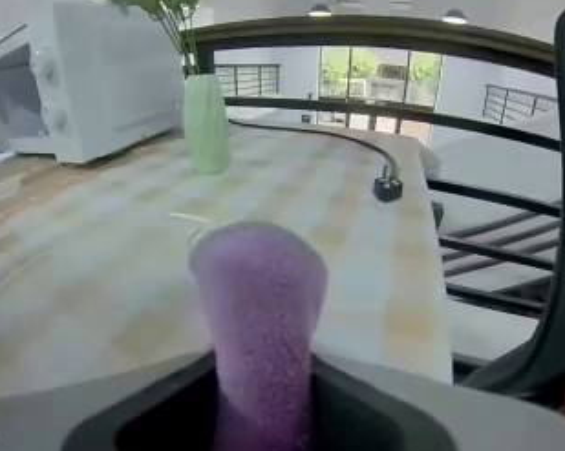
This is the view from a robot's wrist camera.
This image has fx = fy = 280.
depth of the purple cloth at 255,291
9.0 centimetres
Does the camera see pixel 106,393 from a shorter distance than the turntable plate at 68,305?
yes
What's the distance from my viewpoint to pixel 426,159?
57.3 centimetres
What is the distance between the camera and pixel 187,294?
16.4 centimetres
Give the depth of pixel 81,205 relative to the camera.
26.5 centimetres
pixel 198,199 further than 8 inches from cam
yes
